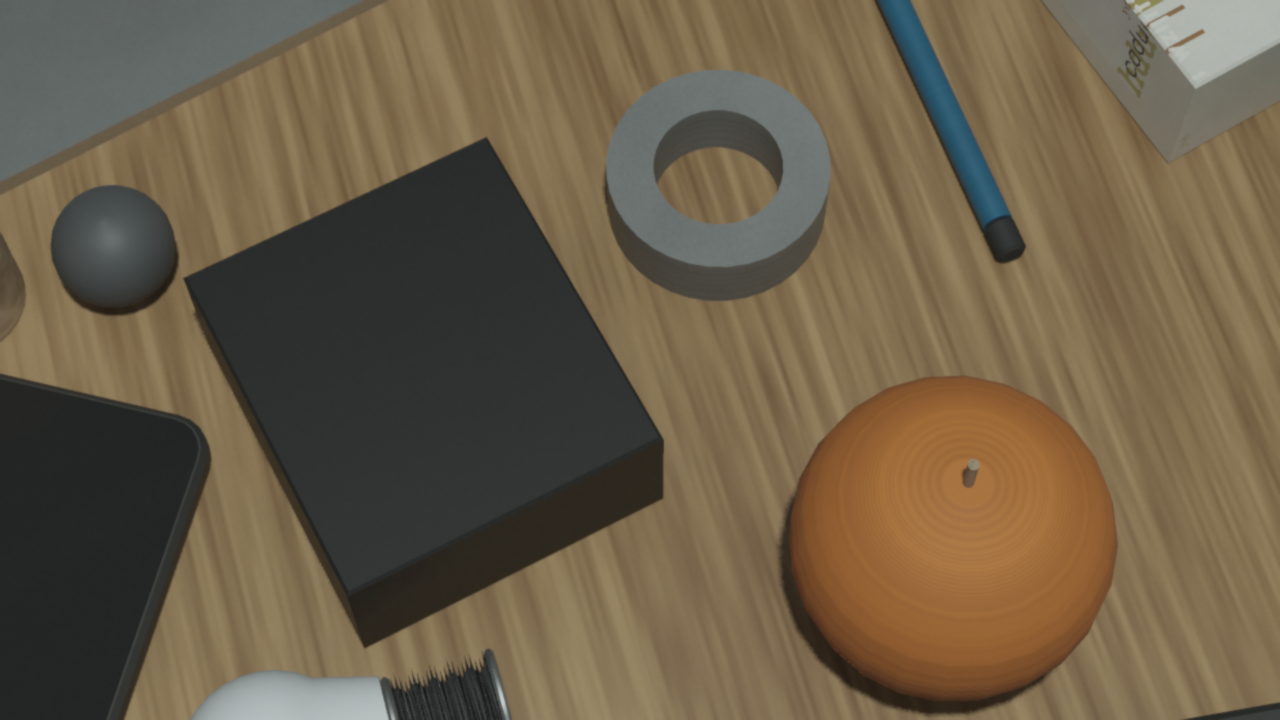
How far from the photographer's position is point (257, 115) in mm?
660

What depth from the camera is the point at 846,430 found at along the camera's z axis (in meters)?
0.56

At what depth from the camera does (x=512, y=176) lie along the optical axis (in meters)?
0.65

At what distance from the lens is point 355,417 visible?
58.3cm

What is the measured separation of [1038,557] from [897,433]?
4.0cm

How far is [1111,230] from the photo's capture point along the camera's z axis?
2.113ft

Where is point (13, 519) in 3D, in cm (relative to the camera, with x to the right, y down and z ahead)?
(-14.8, 3.8, 60.5)

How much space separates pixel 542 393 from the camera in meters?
0.58

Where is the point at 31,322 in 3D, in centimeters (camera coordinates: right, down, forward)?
(-15.1, -0.9, 63.6)

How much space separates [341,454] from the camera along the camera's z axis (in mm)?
579

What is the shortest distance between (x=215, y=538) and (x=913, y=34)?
0.716 feet

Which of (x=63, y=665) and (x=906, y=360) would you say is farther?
(x=906, y=360)

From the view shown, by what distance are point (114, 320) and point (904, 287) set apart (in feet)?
0.64

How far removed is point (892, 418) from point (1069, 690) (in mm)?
87

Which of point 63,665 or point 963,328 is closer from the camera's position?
point 63,665

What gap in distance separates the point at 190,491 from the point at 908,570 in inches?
6.97

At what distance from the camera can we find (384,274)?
0.60m

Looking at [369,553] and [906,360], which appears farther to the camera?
[906,360]

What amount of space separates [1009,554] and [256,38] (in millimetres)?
248

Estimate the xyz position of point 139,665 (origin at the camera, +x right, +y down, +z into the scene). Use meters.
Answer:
(-0.116, 0.071, 0.595)

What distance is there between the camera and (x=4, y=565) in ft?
1.97
